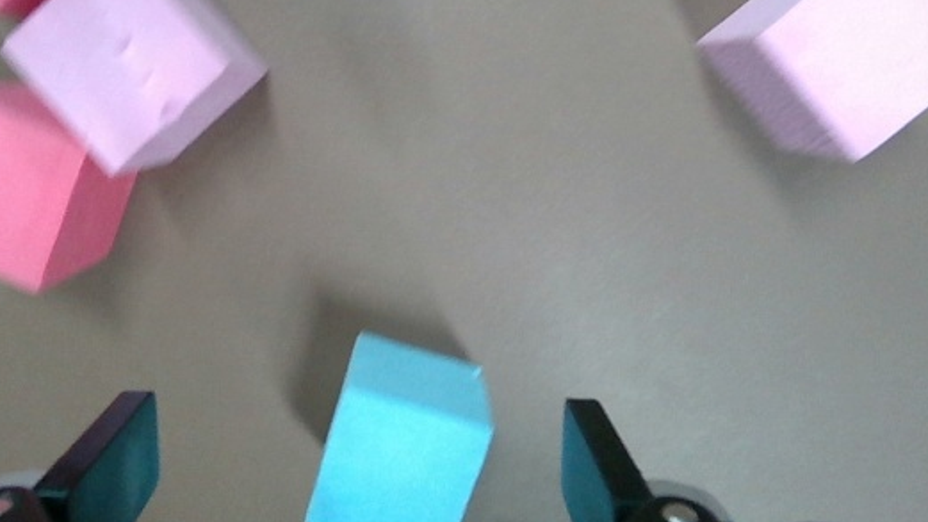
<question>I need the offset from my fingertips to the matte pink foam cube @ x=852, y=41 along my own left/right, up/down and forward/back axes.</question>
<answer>right 16.7 cm, up 10.1 cm, forward 8.5 cm</answer>
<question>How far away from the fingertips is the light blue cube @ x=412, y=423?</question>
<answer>approx. 10.5 cm</answer>
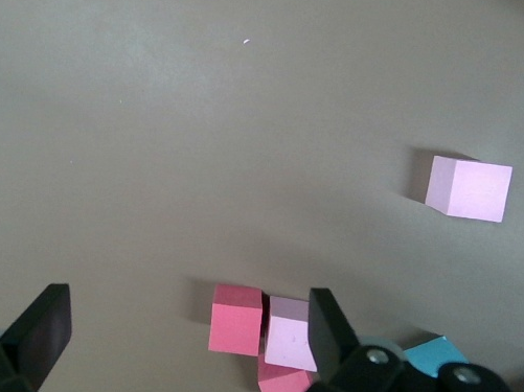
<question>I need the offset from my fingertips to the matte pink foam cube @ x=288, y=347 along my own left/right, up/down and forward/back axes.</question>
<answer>right 9.6 cm, down 19.3 cm, forward 30.0 cm</answer>
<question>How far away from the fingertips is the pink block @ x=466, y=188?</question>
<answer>approx. 40.3 cm</answer>
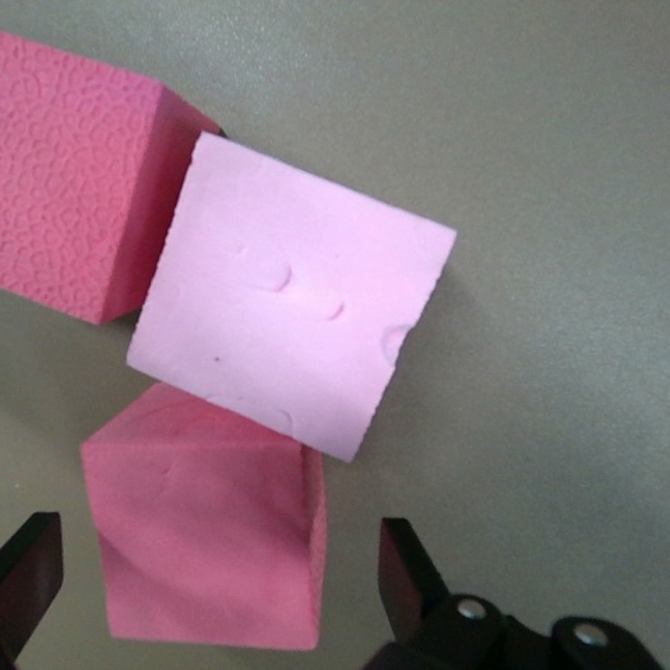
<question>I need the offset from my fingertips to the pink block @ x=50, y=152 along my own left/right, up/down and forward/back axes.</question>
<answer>left 3.9 cm, up 11.0 cm, back 2.6 cm</answer>
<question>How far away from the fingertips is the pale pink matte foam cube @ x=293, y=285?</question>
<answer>approx. 8.6 cm</answer>
